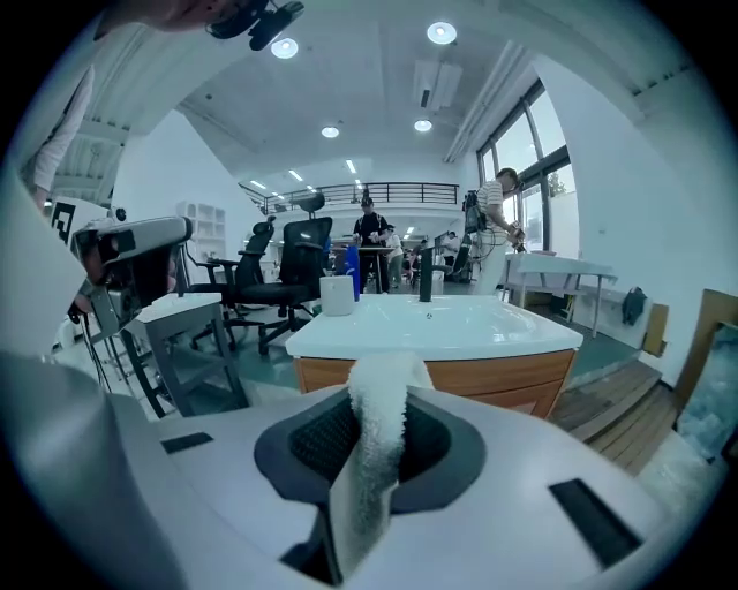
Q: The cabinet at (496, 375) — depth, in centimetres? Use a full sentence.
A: From the lens, the cabinet at (496, 375) is about 28.7 centimetres away.
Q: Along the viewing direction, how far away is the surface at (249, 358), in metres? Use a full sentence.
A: Relative to the camera, the surface at (249, 358) sits at a depth of 1.225 metres.
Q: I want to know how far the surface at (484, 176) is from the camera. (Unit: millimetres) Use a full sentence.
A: The surface at (484, 176) sits 4801 millimetres from the camera.
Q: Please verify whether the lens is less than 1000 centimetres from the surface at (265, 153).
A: Yes.
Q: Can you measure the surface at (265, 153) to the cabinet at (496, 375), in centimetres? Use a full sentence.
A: distance from the surface at (265, 153) to the cabinet at (496, 375) is roughly 959.9 centimetres
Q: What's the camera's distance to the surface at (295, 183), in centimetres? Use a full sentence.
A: From the viewpoint of this photo, the surface at (295, 183) is 690.3 centimetres away.
